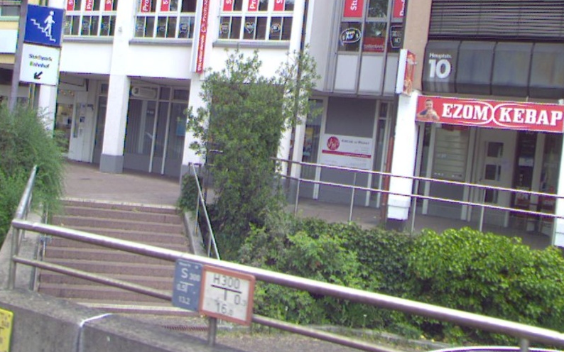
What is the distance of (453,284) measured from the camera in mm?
11835

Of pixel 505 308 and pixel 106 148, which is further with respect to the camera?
pixel 106 148

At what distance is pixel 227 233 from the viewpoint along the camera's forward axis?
14.2 metres

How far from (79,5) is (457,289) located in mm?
17874

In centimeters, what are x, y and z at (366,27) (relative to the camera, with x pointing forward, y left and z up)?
(1976, -234, 402)

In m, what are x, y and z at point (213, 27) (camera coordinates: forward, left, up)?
(20.41, 2.03, 4.21)

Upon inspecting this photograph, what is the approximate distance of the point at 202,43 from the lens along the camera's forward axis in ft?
66.5

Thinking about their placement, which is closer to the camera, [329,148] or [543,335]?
[543,335]

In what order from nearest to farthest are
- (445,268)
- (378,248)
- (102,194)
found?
(445,268) < (378,248) < (102,194)

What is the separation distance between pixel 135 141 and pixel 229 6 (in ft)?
23.8

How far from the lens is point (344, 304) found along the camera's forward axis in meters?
12.7

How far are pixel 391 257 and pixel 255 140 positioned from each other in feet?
11.4

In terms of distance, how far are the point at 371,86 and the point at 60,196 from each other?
43.0 ft

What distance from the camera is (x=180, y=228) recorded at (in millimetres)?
14612

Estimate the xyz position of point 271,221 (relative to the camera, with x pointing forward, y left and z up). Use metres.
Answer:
(13.30, 0.21, -0.83)

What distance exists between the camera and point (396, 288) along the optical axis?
12790 mm

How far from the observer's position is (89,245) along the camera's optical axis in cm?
1339

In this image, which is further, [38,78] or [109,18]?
[109,18]

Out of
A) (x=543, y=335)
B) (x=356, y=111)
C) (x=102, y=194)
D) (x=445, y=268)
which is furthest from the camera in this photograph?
(x=356, y=111)

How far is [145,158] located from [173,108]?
200 cm

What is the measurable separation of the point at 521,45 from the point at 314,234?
219 inches

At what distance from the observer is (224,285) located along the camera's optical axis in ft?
42.4

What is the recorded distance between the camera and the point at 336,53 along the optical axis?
19981mm
